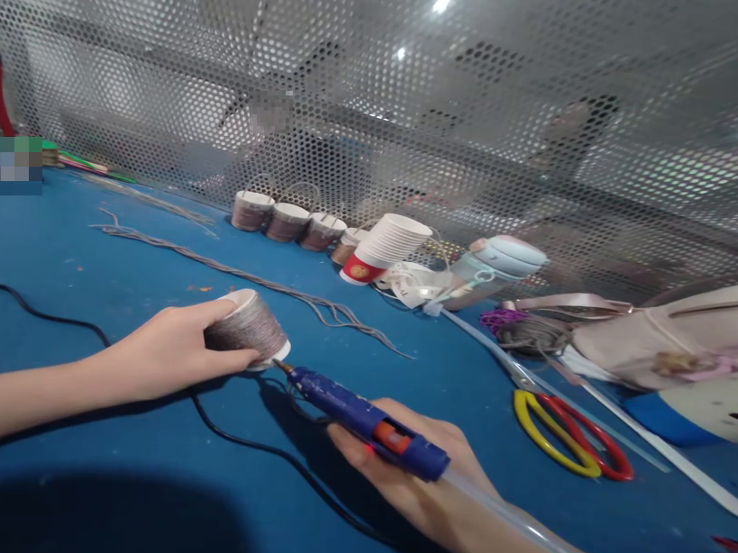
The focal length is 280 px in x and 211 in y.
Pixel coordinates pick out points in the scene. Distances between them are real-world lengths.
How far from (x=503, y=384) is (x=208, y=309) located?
408 millimetres

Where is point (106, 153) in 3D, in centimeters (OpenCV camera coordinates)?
(-49.4, -33.3, 41.3)

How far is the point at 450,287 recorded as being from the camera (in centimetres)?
52.7

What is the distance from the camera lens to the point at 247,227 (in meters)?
0.48

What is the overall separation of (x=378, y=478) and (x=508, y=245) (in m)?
0.43

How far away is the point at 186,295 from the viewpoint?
272mm

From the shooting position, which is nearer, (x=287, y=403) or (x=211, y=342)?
(x=211, y=342)

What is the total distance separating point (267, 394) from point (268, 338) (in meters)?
0.07

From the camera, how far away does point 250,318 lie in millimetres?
199

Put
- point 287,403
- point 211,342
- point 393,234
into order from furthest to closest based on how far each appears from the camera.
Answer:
point 393,234 > point 287,403 > point 211,342

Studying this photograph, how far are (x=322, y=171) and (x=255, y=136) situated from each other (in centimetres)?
24.2

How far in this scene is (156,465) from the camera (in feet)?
0.46

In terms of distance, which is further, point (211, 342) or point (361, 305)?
point (361, 305)

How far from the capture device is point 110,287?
8.50 inches

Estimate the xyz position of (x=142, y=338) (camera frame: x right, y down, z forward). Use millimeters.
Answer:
(-132, 51, 134)

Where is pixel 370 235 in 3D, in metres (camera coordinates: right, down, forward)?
(-0.001, -0.080, 0.459)

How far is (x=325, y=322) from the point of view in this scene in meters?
0.36

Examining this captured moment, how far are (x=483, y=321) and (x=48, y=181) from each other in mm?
807

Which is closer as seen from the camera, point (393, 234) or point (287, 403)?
point (287, 403)

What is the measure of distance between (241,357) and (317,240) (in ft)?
1.24

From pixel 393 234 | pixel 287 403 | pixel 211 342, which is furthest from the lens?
pixel 393 234

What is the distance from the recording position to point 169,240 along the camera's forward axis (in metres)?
0.33

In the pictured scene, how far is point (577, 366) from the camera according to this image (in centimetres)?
59.9
